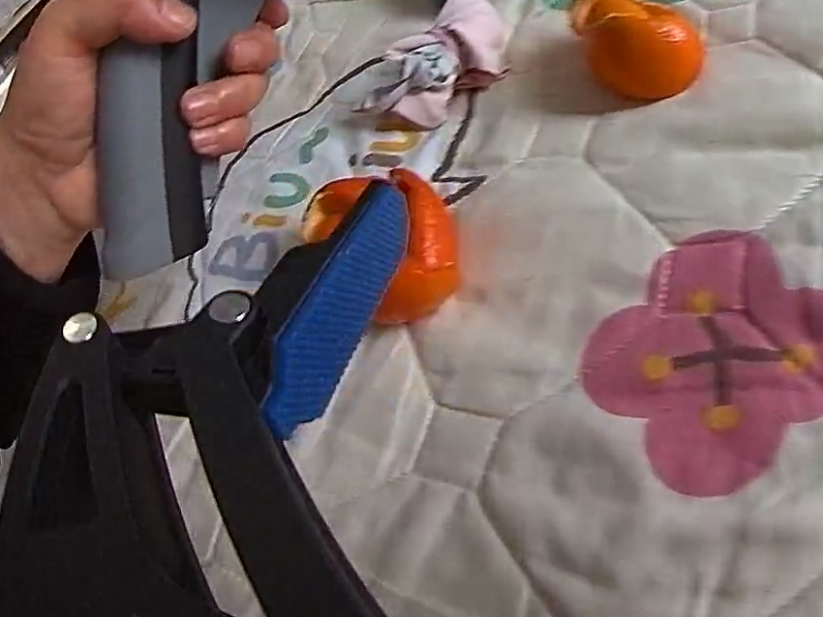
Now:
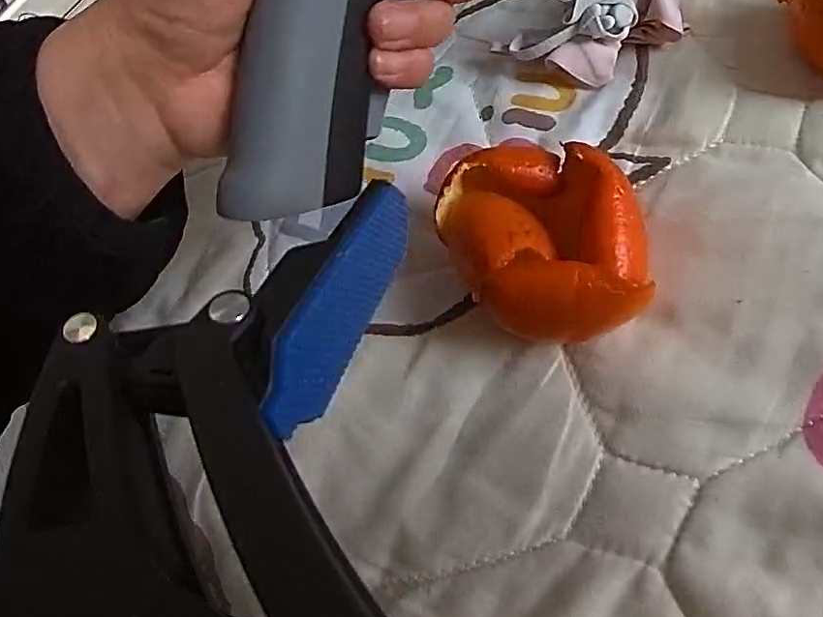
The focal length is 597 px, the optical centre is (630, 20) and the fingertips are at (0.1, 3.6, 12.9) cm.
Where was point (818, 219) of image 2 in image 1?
[593, 208]
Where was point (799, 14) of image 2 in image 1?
[592, 43]
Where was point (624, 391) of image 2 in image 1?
[447, 355]
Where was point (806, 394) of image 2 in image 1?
[581, 347]
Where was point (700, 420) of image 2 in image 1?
[502, 373]
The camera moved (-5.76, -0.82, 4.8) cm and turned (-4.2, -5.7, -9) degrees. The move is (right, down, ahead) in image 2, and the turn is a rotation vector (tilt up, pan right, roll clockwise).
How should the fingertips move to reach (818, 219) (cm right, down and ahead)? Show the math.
Same point in image 1: (593, 208)
Lens distortion: too large to triangulate
Depth ≈ 16.8 cm
Right of the camera ≈ 5.7 cm
Down from the camera ≈ 6.1 cm
Offset = (right, down, depth) - fingertips = (5.7, 6.1, 16.8) - (0.1, 3.6, 12.9) = (5.6, 2.5, 3.9) cm
If I closed now, would that point be between the fingertips? no
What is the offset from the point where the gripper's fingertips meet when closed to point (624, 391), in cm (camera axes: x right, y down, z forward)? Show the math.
Same point in image 1: (447, 355)
Lens distortion: too large to triangulate
Depth ≈ 13.4 cm
Right of the camera ≈ -0.2 cm
Down from the camera ≈ 9.7 cm
Offset = (right, down, depth) - fingertips = (-0.2, 9.7, 13.4) - (0.1, 3.6, 12.9) = (-0.3, 6.1, 0.5) cm
If I closed now, would that point be between the fingertips? no
